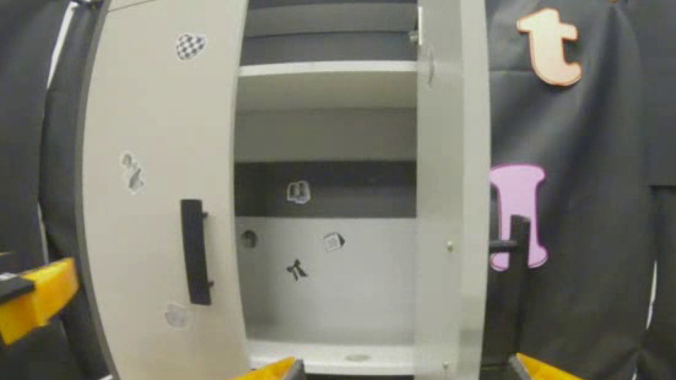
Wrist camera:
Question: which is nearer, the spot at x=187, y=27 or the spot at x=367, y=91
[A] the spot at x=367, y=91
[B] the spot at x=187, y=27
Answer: B

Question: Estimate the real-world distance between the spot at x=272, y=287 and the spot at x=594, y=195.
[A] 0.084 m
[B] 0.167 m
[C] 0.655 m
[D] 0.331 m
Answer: C

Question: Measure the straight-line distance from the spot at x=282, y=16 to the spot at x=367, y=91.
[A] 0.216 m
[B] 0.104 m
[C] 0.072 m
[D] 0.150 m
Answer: A

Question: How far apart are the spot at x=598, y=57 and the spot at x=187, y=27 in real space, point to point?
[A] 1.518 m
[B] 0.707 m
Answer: B

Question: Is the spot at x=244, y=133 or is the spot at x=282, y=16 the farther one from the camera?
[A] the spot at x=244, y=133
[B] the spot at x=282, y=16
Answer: A

